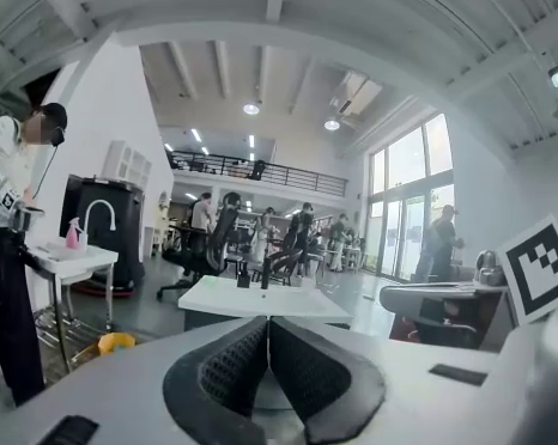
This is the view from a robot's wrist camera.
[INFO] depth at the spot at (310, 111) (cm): 611
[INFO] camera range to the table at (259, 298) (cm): 81
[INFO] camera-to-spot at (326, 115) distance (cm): 616
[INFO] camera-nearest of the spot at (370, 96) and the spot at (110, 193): spot at (110, 193)
